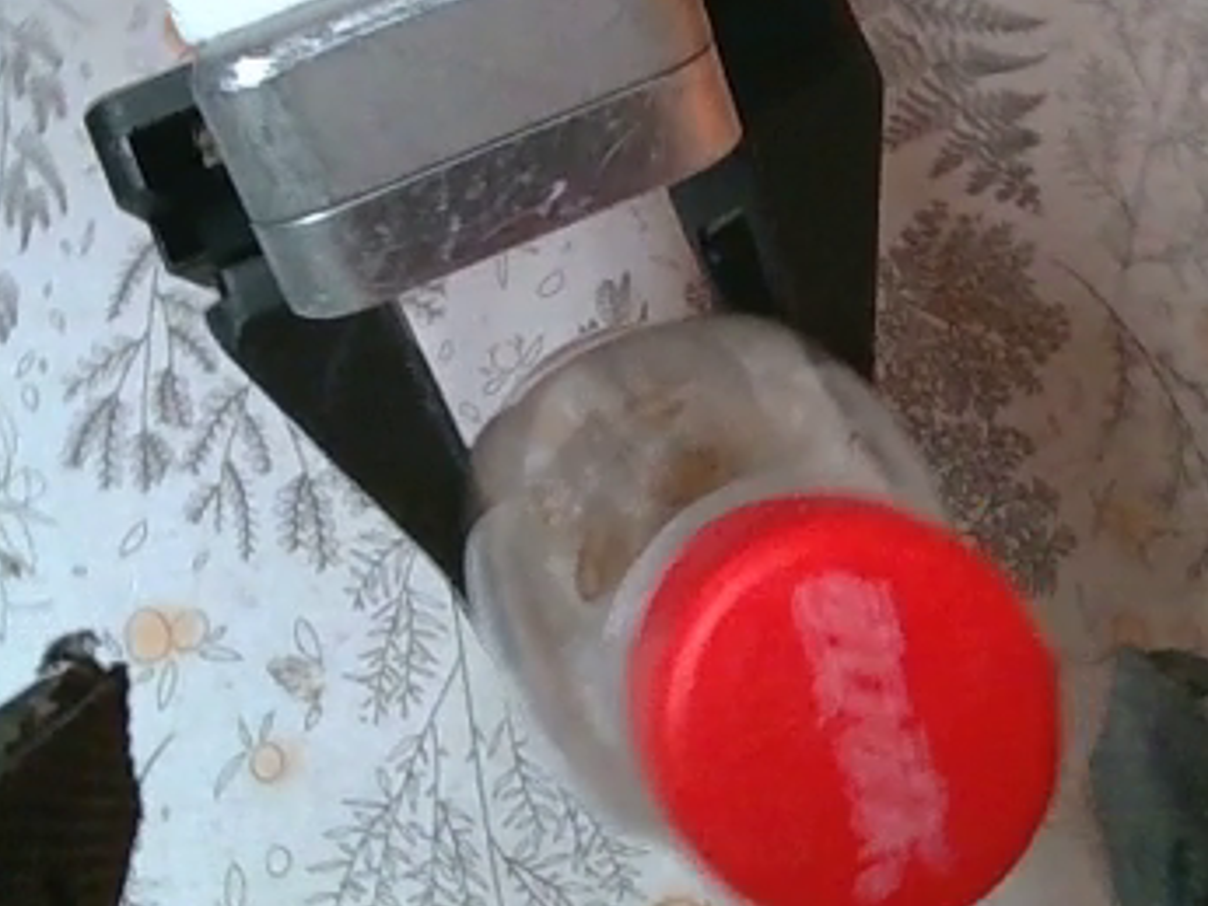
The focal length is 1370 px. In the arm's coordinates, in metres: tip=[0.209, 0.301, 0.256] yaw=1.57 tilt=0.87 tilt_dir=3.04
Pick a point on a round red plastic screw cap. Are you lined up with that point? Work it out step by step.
Round red plastic screw cap: pixel (849, 704)
Spot straight below the gripper: (618, 724)
Gap right in the image: about 0.015 m
Gap up in the image: about 0.001 m
Image right, in the arm's axes = (cos(yaw), sin(yaw)) = (cos(1.57), sin(1.57)) = (0.001, 1.000)
Image up, in the arm's axes = (-sin(yaw), cos(yaw)) = (-1.000, 0.001)
Move = gap right * image right + gap up * image up = 0.015 * (0.001, 1.000) + 0.001 * (-1.000, 0.001) = (-0.001, 0.015) m
Target = tip + move = (0.209, 0.301) + (-0.001, 0.015) = (0.208, 0.316) m
Distance to move = sqrt((-0.001)^2 + 0.015^2) = 0.015 m
Lined up (within 0.02 m)? 0.015 < 0.02, so yes
